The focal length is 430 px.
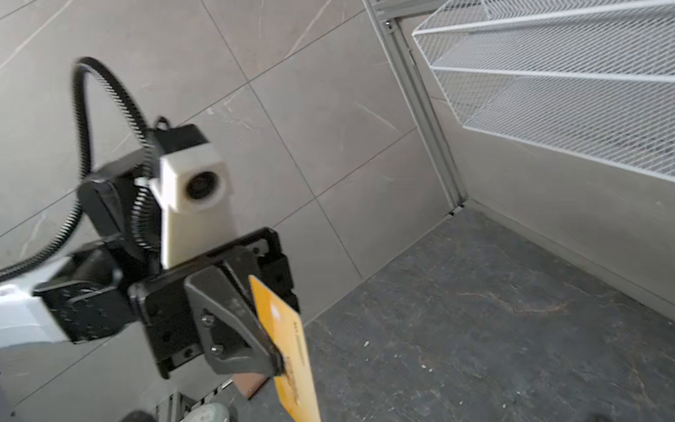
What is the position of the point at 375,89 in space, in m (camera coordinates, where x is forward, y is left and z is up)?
(0.852, -0.080, 0.232)

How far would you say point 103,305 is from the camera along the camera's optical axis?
0.35 m

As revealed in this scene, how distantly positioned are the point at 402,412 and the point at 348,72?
56.6 centimetres

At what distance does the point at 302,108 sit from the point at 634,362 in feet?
2.11

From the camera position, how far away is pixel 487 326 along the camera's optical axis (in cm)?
63.7

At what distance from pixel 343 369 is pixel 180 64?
556 mm

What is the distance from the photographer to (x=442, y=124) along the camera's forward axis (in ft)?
2.86

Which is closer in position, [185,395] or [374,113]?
[374,113]

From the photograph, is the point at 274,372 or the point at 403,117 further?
the point at 403,117

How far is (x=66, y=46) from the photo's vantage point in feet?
2.29

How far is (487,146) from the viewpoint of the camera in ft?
2.46

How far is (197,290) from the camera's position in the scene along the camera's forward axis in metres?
0.26

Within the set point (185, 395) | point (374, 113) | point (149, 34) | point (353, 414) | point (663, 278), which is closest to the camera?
point (663, 278)

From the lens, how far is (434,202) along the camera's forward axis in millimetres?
966

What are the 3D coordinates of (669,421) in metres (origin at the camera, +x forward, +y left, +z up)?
(0.422, -0.344, -0.202)

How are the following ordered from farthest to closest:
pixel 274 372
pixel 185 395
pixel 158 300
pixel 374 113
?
pixel 185 395 → pixel 374 113 → pixel 158 300 → pixel 274 372

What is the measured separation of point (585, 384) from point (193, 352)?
0.45 metres

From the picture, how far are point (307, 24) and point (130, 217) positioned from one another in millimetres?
572

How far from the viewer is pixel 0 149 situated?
2.343 feet

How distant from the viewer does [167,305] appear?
0.27 meters

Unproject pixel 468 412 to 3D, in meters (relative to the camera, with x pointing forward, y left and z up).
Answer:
(0.552, -0.172, -0.241)

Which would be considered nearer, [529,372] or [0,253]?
[529,372]
